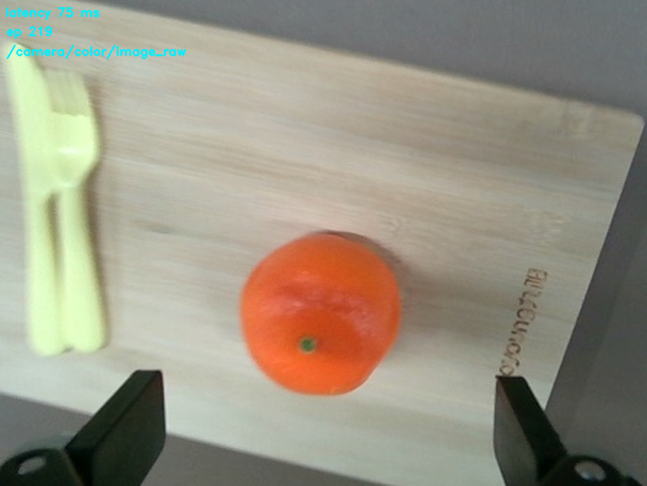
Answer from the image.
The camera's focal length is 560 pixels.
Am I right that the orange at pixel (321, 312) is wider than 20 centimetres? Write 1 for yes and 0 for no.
0
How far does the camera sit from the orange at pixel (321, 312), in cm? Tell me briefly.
24.4 centimetres or so.
